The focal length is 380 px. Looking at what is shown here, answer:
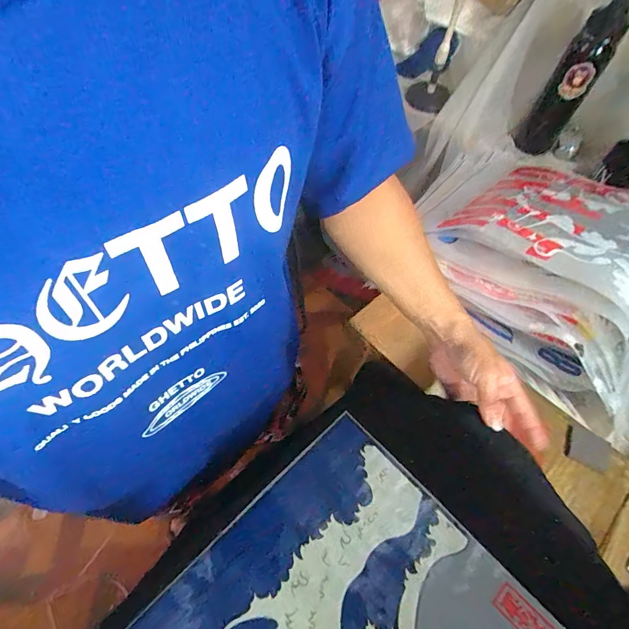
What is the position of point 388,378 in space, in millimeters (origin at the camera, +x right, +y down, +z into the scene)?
(121, 107, 633)

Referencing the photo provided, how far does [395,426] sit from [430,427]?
57 mm

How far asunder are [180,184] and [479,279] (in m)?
0.653

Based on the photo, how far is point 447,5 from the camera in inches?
38.07

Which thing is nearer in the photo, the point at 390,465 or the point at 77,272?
the point at 77,272

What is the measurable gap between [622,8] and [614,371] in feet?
2.104

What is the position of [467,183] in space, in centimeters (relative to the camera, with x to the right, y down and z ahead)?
(35.0, -30.1, 89.9)

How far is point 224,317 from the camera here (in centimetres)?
26.7

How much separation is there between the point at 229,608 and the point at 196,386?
215 millimetres

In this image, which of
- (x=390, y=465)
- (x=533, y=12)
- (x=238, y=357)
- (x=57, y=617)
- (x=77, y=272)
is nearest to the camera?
(x=77, y=272)

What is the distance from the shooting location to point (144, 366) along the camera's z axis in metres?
0.242

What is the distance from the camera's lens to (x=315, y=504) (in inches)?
15.16

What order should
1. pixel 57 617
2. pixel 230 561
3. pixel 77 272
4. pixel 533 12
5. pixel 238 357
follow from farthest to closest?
1. pixel 57 617
2. pixel 533 12
3. pixel 230 561
4. pixel 238 357
5. pixel 77 272

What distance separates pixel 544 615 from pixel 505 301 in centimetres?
47.0

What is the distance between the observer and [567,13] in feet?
2.656

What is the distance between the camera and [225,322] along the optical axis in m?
0.272

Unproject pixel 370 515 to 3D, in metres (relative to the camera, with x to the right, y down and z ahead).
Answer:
(0.056, 0.206, 0.384)

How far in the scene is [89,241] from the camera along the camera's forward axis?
0.548ft

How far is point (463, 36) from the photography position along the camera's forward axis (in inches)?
41.54

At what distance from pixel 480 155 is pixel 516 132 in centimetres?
9.0

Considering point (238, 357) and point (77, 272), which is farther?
point (238, 357)

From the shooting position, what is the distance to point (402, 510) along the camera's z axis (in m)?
0.385
